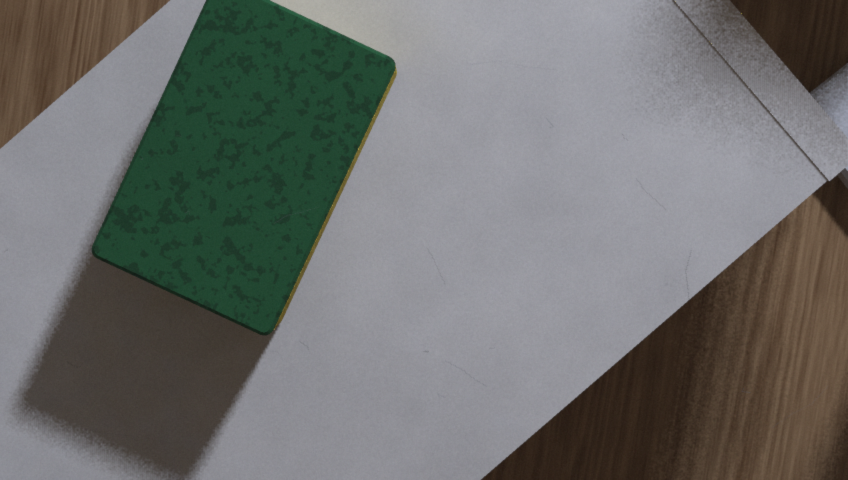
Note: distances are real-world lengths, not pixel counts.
Can you estimate how far pixel 427,279 is from pixel 820,94? Tell me briefly.
The distance of pixel 820,94 from pixel 427,279 is about 243 mm.
Can you estimate how far the sponge at pixel 245,160 is from pixel 355,136? Use a full sentence.
The distance of pixel 355,136 from the sponge at pixel 245,160 is about 32 mm.
Can you estimate how far pixel 845,94 is from pixel 321,36? Tell me briefly.
The distance of pixel 321,36 from pixel 845,94 is about 290 mm.
Can you estimate how far pixel 136,267 is from pixel 713,299? Tell me briefly.
The distance of pixel 713,299 from pixel 136,267 is about 304 mm.
Depth to pixel 427,279, please. Tell me briefly.
In camera coordinates, pixel 427,279 has a depth of 564 mm.
Where along the depth axis is the sponge at pixel 245,160, counting from the camera? Use a full sentence.
By my estimate, the sponge at pixel 245,160 is 523 mm from the camera.
